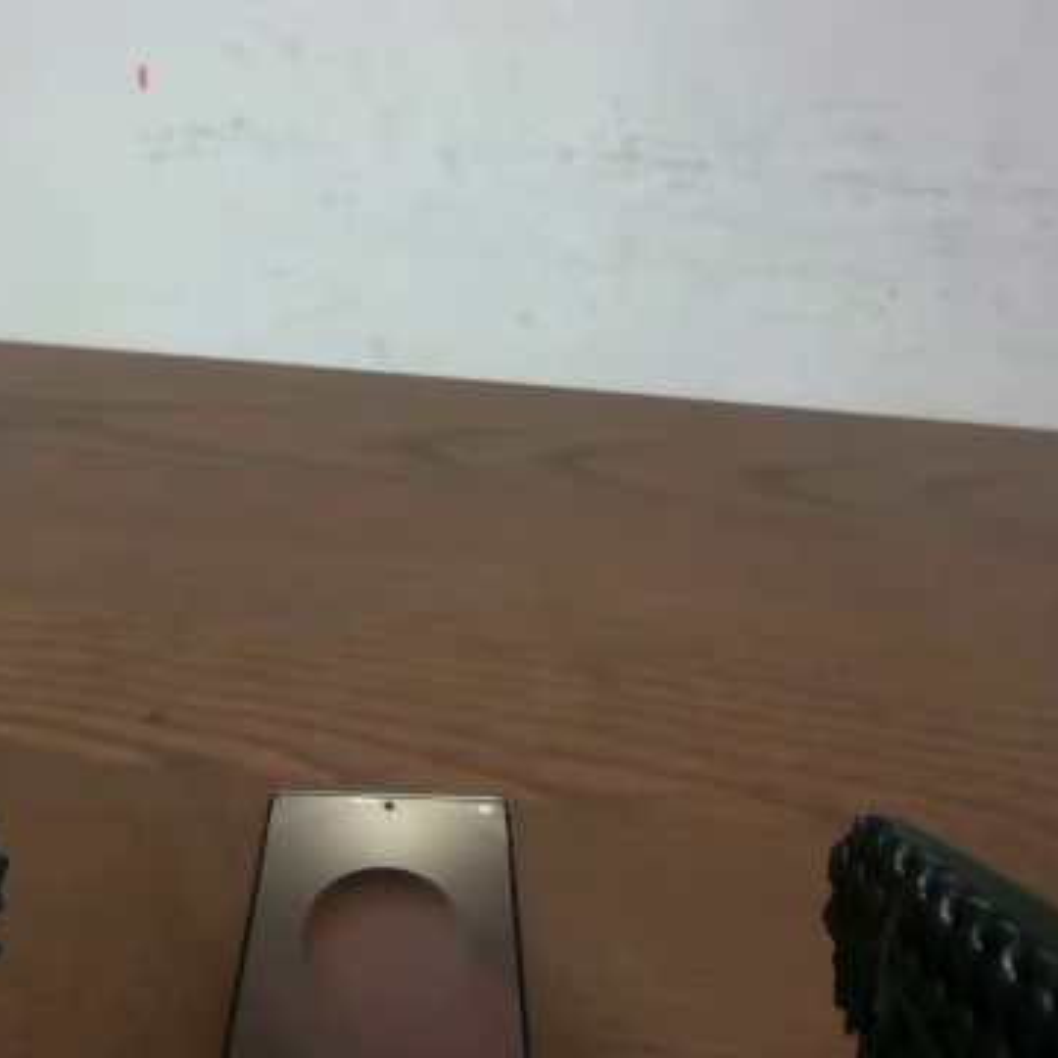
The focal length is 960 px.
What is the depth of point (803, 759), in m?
0.342
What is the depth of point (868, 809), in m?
0.323
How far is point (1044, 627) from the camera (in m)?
0.419
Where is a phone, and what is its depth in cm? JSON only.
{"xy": [380, 959], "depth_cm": 26.5}
